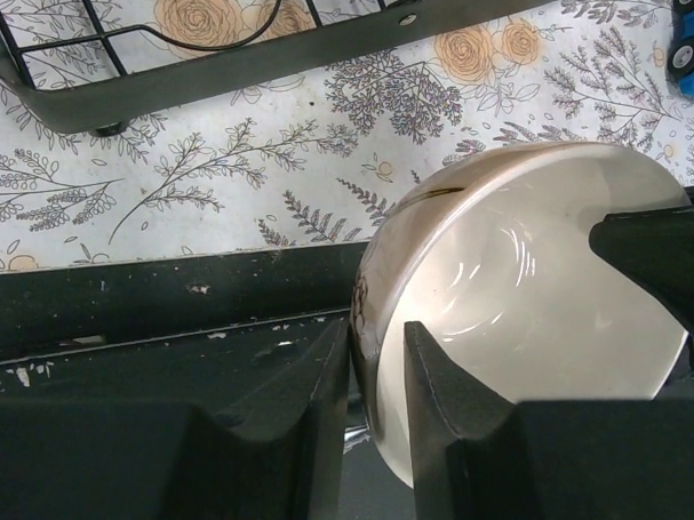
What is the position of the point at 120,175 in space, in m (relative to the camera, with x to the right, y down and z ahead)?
(-0.102, -0.038, 0.231)

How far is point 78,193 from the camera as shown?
8.87 inches

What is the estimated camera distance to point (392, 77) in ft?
0.890

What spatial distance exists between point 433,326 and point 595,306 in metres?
0.062

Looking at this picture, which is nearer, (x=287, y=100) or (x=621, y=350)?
(x=621, y=350)

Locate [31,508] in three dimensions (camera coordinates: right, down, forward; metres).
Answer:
(-0.019, 0.015, 0.031)

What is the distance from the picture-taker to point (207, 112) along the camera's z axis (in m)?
0.242

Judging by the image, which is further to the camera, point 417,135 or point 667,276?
point 417,135

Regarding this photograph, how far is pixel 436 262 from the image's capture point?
18.0cm

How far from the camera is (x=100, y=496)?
0.102 feet

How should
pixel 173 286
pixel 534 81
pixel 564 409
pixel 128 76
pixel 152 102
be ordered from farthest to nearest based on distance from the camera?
pixel 534 81 → pixel 173 286 → pixel 152 102 → pixel 128 76 → pixel 564 409

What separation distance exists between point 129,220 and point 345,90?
4.95 inches

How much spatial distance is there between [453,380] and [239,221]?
0.569ft

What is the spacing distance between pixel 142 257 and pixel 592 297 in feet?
0.637

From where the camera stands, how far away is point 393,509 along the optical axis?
259 mm

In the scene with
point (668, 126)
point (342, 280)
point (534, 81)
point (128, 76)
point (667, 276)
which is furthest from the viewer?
point (668, 126)

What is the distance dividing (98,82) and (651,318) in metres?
0.205

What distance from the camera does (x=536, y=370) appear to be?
0.186 meters

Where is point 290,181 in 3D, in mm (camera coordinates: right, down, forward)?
(-28, -40, 253)

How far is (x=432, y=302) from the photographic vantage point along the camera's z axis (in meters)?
0.184

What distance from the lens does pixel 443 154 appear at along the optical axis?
0.914 ft

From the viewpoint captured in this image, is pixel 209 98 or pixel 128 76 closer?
pixel 128 76

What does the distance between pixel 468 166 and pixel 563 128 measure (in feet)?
0.688
